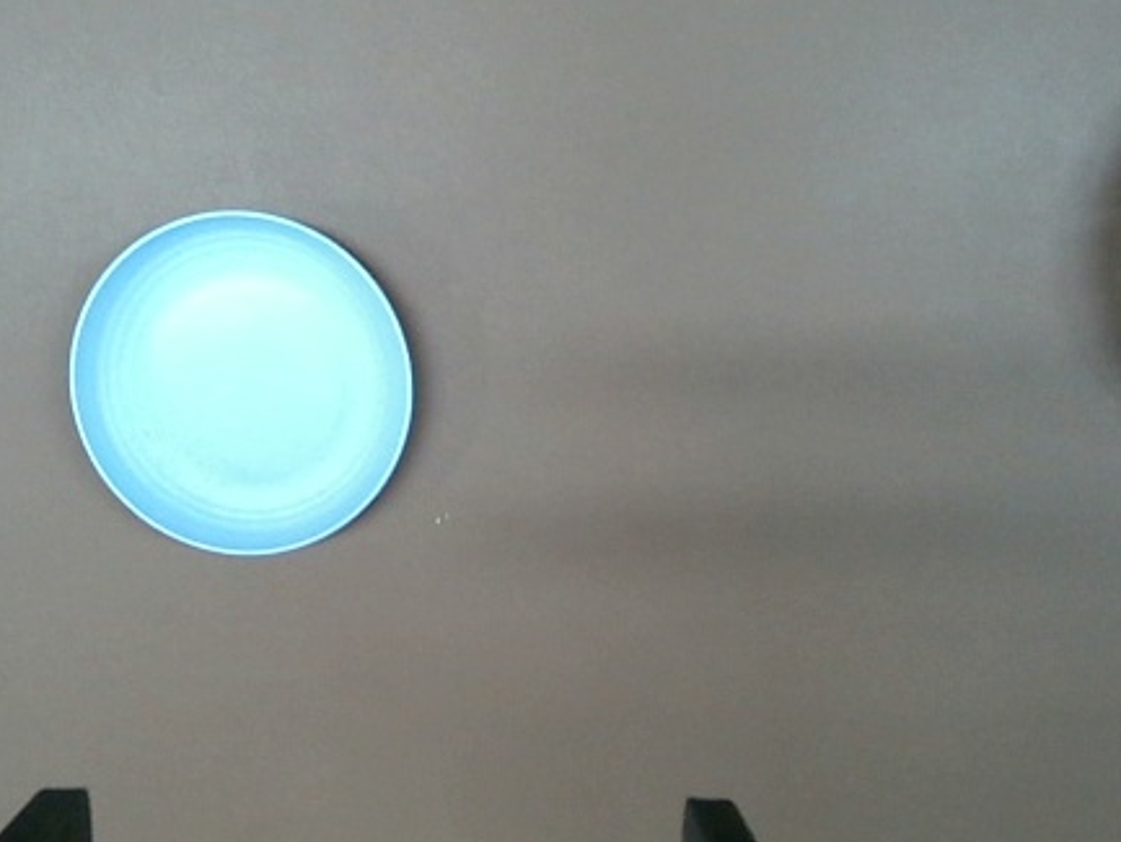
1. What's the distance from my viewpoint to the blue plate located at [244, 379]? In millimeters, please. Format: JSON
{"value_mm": 594}
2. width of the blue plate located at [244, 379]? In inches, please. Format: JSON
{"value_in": 7.8}
